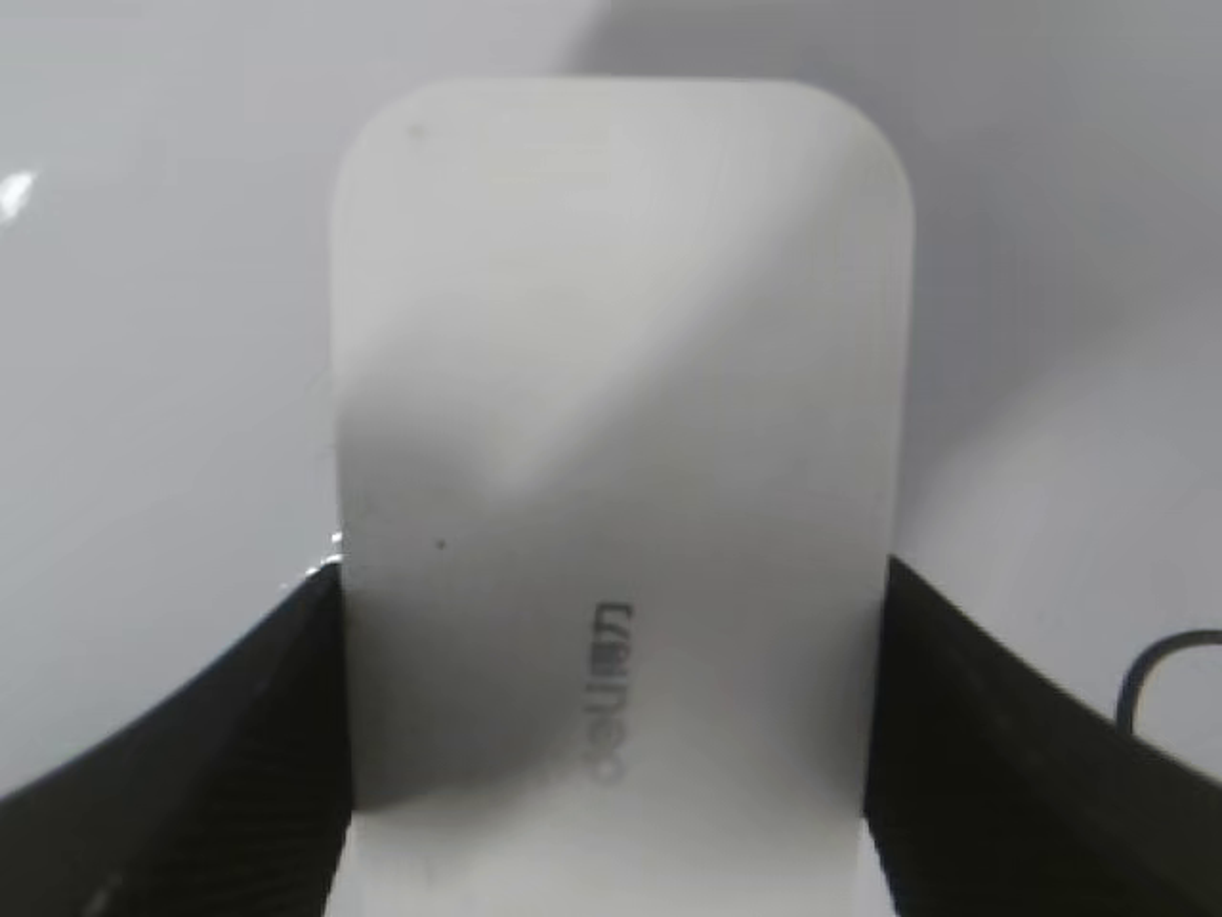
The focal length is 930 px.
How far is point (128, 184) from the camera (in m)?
0.18
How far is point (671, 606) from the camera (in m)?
0.10
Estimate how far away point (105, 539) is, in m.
0.20
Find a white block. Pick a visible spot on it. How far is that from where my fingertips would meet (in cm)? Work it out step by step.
Where the fingertips would meet: at (606, 620), depth: about 12.1 cm
White block: at (615, 478), depth: about 10.3 cm
Ahead = object depth - fingertip depth = 10.3 - 12.1 = -1.8 cm
Right of the fingertips: about 0.1 cm
Down from the fingertips: about -1.9 cm
Distance = sqrt(ahead^2 + right^2 + down^2) = sqrt((-1.8)^2 + 0.1^2 + (-1.9)^2) = 2.6 cm
